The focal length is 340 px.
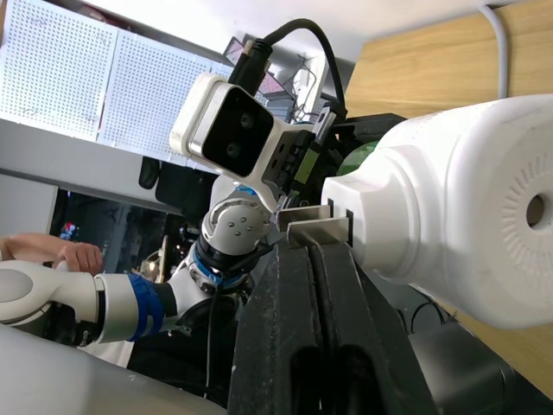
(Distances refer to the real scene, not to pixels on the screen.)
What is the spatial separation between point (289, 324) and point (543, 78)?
1.124 feet

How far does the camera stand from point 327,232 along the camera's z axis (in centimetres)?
9.3

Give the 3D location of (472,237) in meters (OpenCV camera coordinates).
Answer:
(0.046, 0.006, 0.078)

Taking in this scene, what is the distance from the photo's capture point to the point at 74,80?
1244mm

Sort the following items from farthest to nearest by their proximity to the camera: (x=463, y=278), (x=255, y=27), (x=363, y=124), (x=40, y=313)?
(x=255, y=27) > (x=40, y=313) > (x=363, y=124) > (x=463, y=278)

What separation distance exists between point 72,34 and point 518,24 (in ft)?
4.512

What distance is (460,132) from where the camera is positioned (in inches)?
3.15

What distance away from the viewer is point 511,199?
0.259 feet

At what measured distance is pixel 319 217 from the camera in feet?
0.340

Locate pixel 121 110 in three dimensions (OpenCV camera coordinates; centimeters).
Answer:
(-61.4, -39.7, 131.8)

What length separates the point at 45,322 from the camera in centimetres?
26.8

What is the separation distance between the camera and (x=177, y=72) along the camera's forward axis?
130.1 cm

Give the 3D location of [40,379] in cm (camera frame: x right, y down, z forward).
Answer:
(-14.5, 10.3, 20.4)

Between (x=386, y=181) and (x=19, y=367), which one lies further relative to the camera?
(x=19, y=367)

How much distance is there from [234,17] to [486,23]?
2.138 feet

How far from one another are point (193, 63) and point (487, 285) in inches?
55.37

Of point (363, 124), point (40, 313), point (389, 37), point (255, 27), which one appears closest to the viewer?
point (363, 124)

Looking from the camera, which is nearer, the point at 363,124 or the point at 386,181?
the point at 386,181

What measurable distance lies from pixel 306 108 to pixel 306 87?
6.3 centimetres

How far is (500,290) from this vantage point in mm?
82

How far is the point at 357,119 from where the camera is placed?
7.71 inches

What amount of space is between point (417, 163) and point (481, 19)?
15.38 inches

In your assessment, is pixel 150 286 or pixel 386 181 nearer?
pixel 386 181
